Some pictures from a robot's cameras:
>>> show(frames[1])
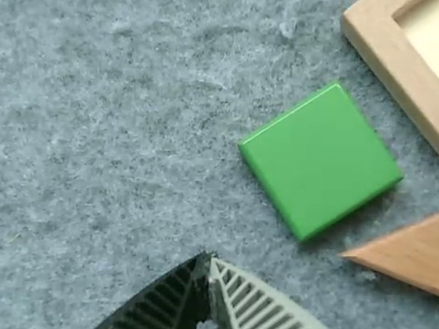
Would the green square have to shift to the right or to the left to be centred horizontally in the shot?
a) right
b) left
b

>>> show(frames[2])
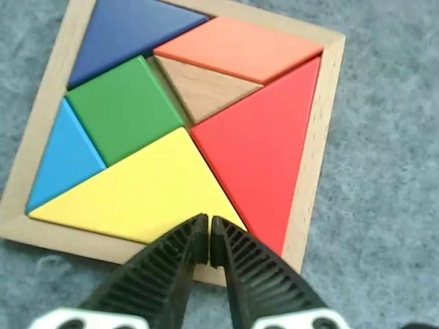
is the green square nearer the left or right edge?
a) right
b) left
b

